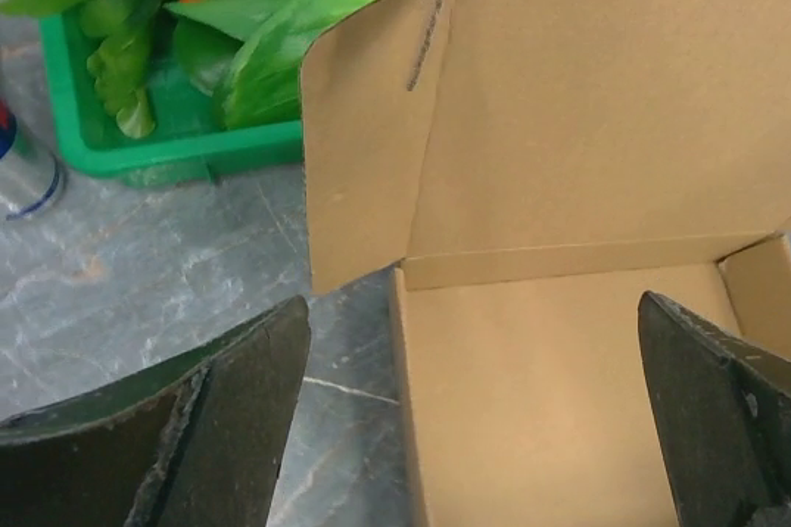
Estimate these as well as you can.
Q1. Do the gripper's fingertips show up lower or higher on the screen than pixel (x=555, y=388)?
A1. Higher.

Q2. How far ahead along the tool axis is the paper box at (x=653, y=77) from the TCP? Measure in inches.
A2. Roughly 4.4 in.

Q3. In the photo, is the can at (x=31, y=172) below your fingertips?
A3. No.

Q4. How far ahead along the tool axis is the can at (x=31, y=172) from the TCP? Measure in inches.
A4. Roughly 5.3 in.

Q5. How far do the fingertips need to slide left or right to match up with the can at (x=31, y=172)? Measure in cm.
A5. 22.9 cm to the left.

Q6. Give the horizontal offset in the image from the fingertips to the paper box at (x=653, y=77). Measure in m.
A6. 0.071 m to the right.

